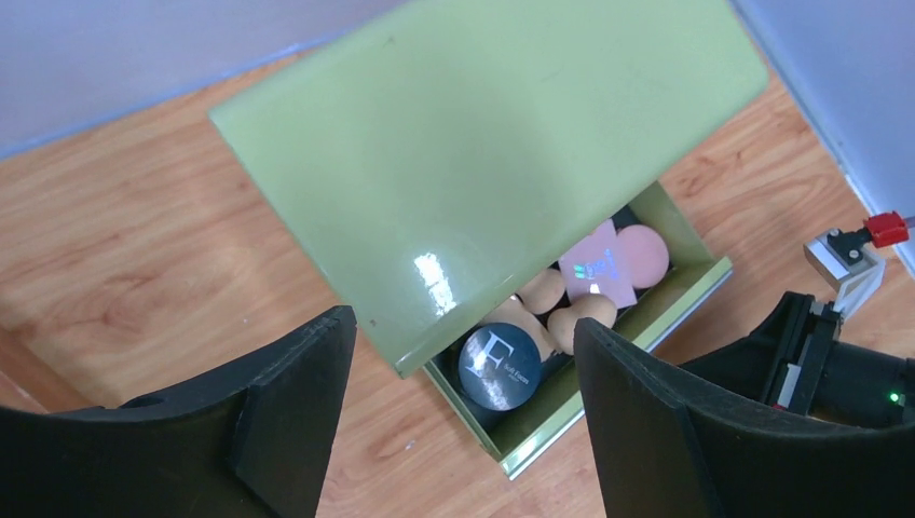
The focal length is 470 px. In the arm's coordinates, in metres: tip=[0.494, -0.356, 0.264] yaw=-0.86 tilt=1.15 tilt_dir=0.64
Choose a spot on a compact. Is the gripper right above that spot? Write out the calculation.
Compact: pixel (500, 368)
Where the gripper would land: (444, 343)
Error right in the picture ~ 0.053 m
Error up in the picture ~ -0.003 m
Picture right, in the arm's axes = (cos(yaw), sin(yaw)) = (cos(-0.86), sin(-0.86)) = (0.652, -0.758)
Picture up, in the arm's axes = (-sin(yaw), cos(yaw)) = (0.758, 0.652)
Move = error right * picture right + error up * picture up = 0.053 * (0.652, -0.758) + (-0.003) * (0.758, 0.652) = (0.032, -0.042) m
Goal = tip + move = (0.494, -0.356) + (0.032, -0.042) = (0.526, -0.398) m
Length of the move = sqrt(0.032**2 + (-0.042)**2) = 0.053 m
Lined up (within 0.02 m)? 0.053 >= 0.02, so no
